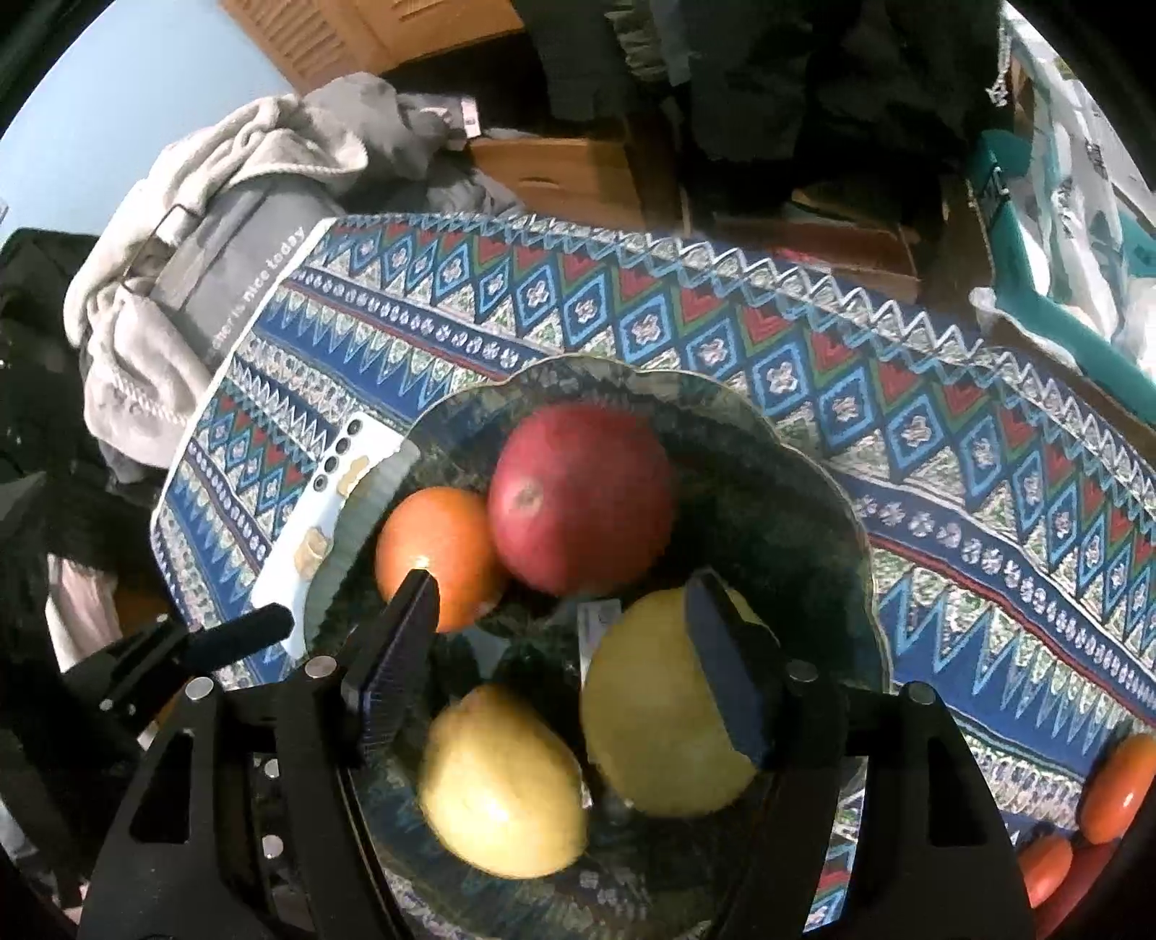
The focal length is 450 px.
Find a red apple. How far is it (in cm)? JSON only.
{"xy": [584, 478], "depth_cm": 14.4}
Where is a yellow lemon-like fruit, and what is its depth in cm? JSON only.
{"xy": [652, 722], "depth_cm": 11.4}
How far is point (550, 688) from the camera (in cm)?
18.2
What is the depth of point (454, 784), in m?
0.119
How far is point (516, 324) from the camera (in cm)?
25.3
